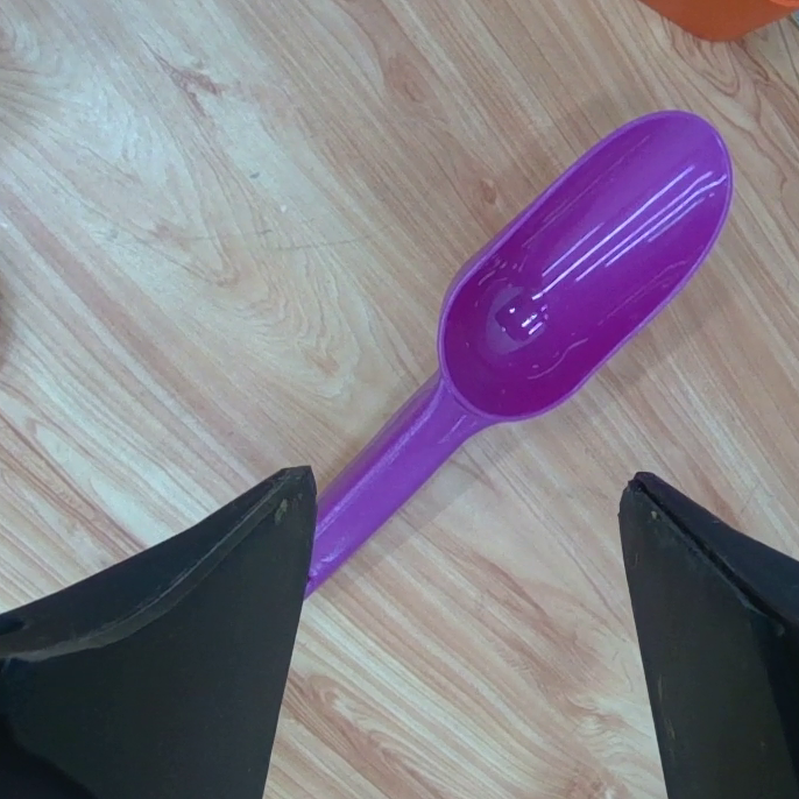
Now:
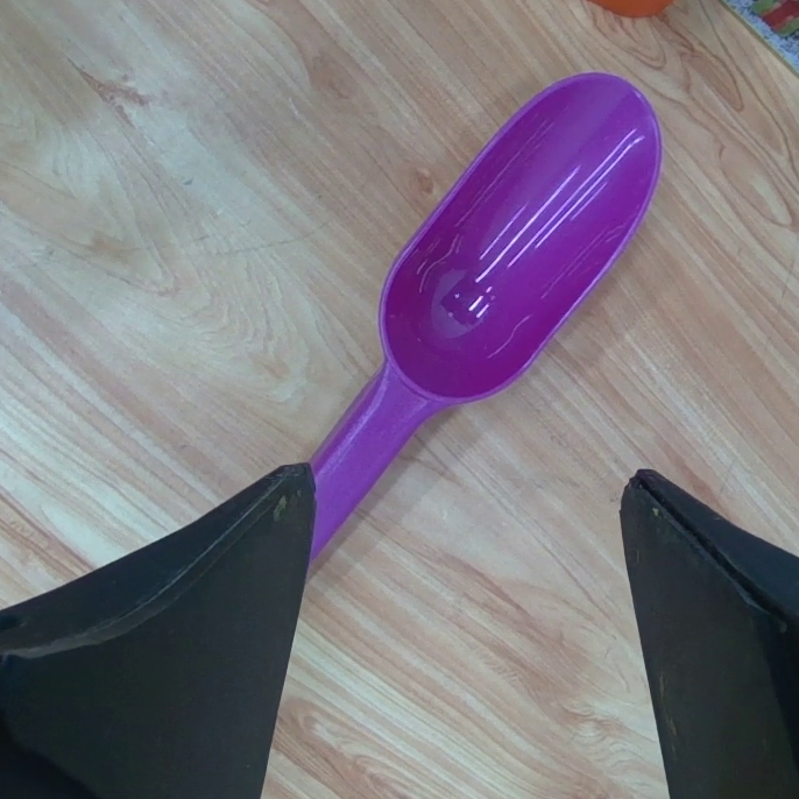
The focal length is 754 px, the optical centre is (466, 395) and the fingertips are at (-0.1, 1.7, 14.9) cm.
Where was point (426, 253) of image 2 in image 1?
[490, 270]
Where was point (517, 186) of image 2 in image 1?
[587, 213]
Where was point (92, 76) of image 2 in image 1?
[167, 61]
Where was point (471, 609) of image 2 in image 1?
[491, 605]
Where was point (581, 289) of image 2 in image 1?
[638, 321]
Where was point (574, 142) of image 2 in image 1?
[649, 176]
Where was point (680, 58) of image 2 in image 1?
[754, 86]
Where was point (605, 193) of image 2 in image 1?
[673, 229]
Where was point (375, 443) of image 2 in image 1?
[423, 451]
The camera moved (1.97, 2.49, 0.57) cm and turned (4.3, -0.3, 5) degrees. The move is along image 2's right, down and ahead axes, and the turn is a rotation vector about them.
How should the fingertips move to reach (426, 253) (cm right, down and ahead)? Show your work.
In image 1: (490, 270)
Lens distortion: small
With the camera's turn undone = (490, 270) rotated by (-4.3, 0.3, -5) degrees = (485, 326)
Parallax in y = 326 - 253 = 73 px
Pixels from centre = 326 - 395 = -69 px
Depth = (focal length × move down - pixels from centre × move ahead) / parallax = (754 × 2.49 - (-69) × 0.57) / 73 = (1877.46 - (-39.33)) / 73 = 1916.79 / 73 = 26.3 cm
Right of the camera = (x - centre x) × depth / focal length = (426 - 466) × 26.3 / 754 = -1.4 cm
Down from the camera = (y - centre y) × depth / focal length = (253 - 395) × 26.3 / 754 = -5.0 cm
Offset = (right, down, depth) - fingertips = (-1.4, -5.0, 26.3) - (-0.1, 1.7, 14.9) = (-1.3, -6.7, 11.4) cm
Between the fingers? no
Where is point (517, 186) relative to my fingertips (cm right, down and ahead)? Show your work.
In image 1: (587, 213)
Lens distortion: small
With the camera's turn undone = (587, 213) rotated by (-4.3, 0.3, -5) degrees = (575, 262)
Parallax in y = 262 - 186 = 76 px
Pixels from centre = 262 - 395 = -133 px
Depth = (focal length × move down - pixels from centre × move ahead) / parallax = (754 × 2.49 - (-133) × 0.57) / 76 = (1877.46 - (-75.81)) / 76 = 1953.27 / 76 = 25.7 cm
Right of the camera = (x - centre x) × depth / focal length = (517 - 466) × 25.7 / 754 = 1.7 cm
Down from the camera = (y - centre y) × depth / focal length = (186 - 395) × 25.7 / 754 = -7.1 cm
Offset = (right, down, depth) - fingertips = (1.7, -7.1, 25.7) - (-0.1, 1.7, 14.9) = (1.8, -8.8, 10.8) cm
Between the fingers? no
